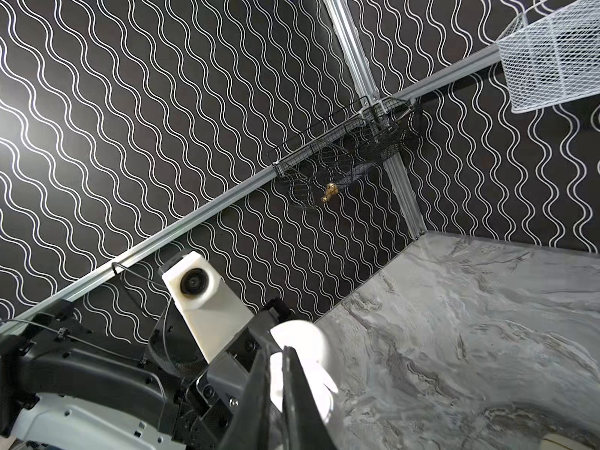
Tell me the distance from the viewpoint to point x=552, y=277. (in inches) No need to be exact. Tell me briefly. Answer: Roughly 20 inches from the viewpoint.
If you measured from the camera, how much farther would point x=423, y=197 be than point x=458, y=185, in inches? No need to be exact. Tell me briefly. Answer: 5 inches behind.
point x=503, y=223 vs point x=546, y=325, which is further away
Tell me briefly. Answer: Probably point x=503, y=223.
